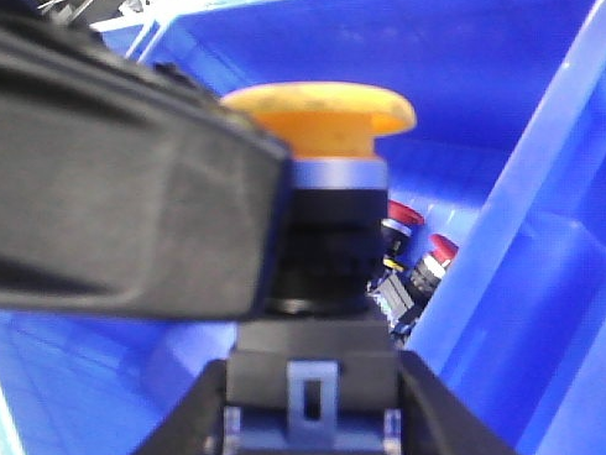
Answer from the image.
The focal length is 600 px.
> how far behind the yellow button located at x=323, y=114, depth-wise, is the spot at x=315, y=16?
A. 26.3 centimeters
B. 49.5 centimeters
A
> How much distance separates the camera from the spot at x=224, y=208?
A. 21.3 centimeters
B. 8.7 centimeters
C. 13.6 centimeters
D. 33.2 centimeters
B
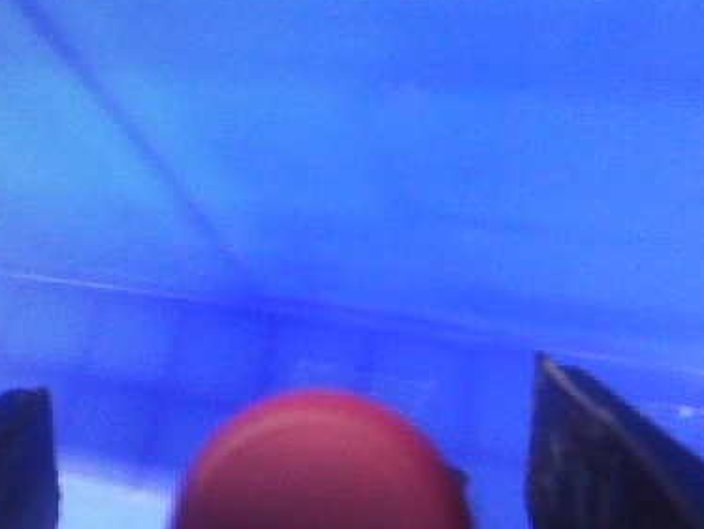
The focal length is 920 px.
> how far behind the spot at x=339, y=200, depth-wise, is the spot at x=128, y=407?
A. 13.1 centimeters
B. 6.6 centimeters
B
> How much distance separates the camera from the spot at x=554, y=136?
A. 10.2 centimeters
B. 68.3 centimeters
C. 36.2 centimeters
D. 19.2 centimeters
A
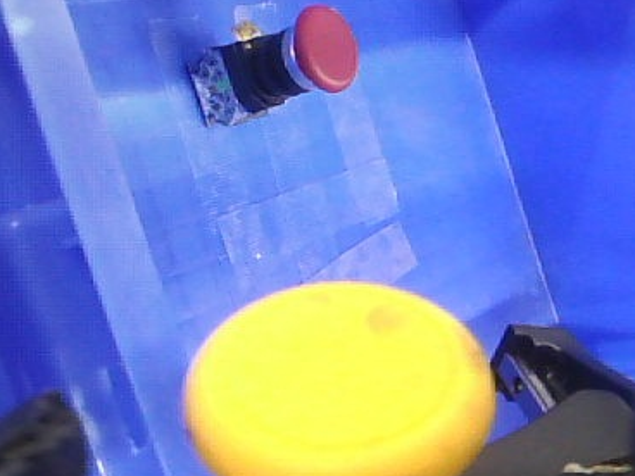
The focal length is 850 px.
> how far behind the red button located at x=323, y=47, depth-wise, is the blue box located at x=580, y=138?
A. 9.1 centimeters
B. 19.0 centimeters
B
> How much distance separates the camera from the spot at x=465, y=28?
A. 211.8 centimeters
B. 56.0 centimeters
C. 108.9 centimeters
B
